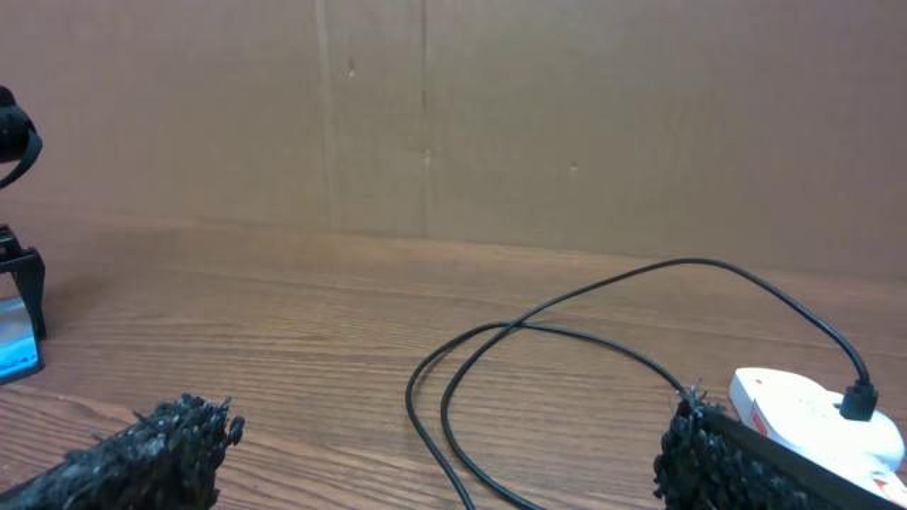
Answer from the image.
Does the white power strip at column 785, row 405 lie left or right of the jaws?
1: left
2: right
2
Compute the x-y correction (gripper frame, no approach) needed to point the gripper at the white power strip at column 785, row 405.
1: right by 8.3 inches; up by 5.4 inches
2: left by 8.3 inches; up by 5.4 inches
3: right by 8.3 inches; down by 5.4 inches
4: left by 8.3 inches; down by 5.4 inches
3
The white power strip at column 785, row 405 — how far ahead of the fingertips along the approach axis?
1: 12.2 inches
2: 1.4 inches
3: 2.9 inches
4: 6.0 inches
4
